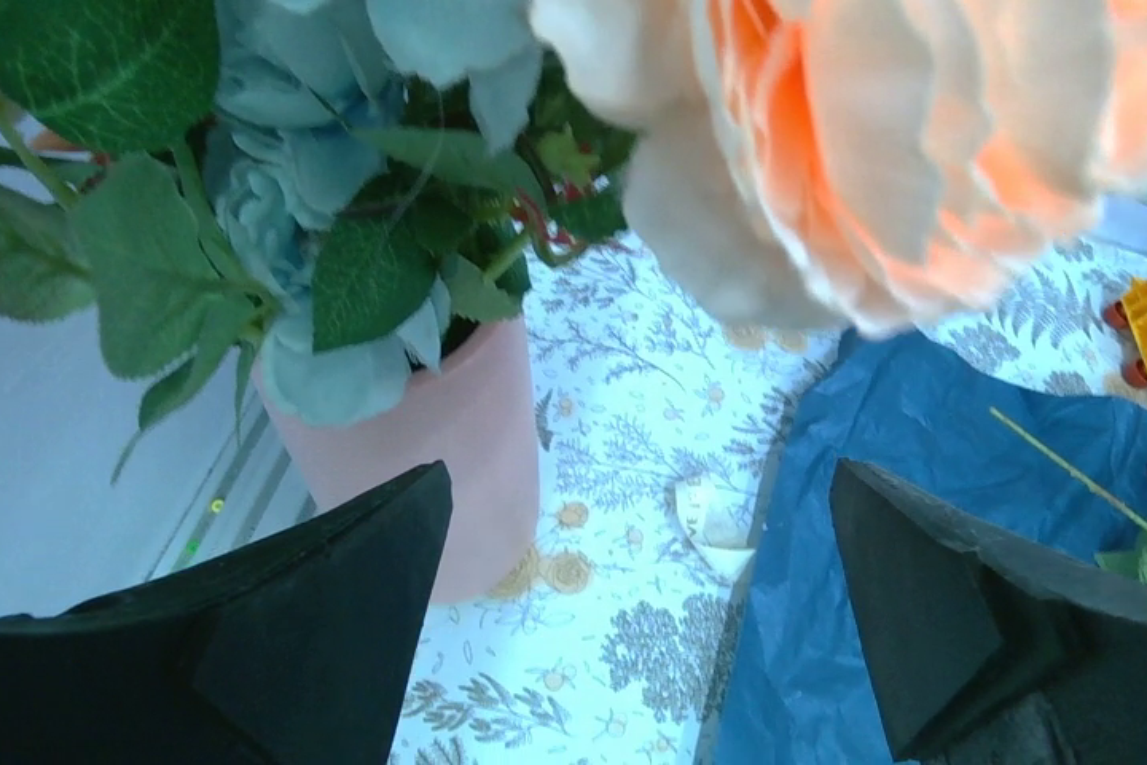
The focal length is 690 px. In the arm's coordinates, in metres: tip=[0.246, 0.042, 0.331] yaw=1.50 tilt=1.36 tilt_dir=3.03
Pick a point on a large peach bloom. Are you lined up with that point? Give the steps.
Large peach bloom: pixel (886, 214)
Going straight down, the gripper lands at: (638, 476)
Offset right in the picture ≈ 0.007 m
Offset up in the picture ≈ -0.009 m, after correcting for the viewing angle (in raw pixels, the point is above the landing spot)
Picture right, in the arm's axes = (cos(yaw), sin(yaw)) = (cos(1.50), sin(1.50)) = (0.071, 0.997)
Picture up, in the arm's axes = (-sin(yaw), cos(yaw)) = (-0.997, 0.071)
Move = offset right × picture right + offset up × picture up = 0.007 × (0.071, 0.997) + (-0.009) × (-0.997, 0.071) = (0.009, 0.006) m
Target = tip + move = (0.246, 0.042) + (0.009, 0.006) = (0.255, 0.048) m
Length of the move = √(0.009² + 0.006²) = 0.011 m
Lined up (within 0.02 m)? 0.011 < 0.02, so yes
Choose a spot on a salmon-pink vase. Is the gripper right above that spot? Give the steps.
Salmon-pink vase: pixel (459, 423)
Going straight down, the gripper lands at: (638, 476)
Offset right in the picture ≈ -0.047 m
Offset up in the picture ≈ 0.045 m
Picture right, in the arm's axes = (cos(yaw), sin(yaw)) = (cos(1.50), sin(1.50)) = (0.071, 0.997)
Picture up, in the arm's axes = (-sin(yaw), cos(yaw)) = (-0.997, 0.071)
Move = offset right × picture right + offset up × picture up = -0.047 × (0.071, 0.997) + 0.045 × (-0.997, 0.071) = (-0.048, -0.044) m
Target = tip + move = (0.246, 0.042) + (-0.048, -0.044) = (0.198, -0.002) m
Length of the move = √((-0.048)² + (-0.044)²) = 0.065 m
Lined up (within 0.02 m)? 0.065 ≥ 0.02, so no
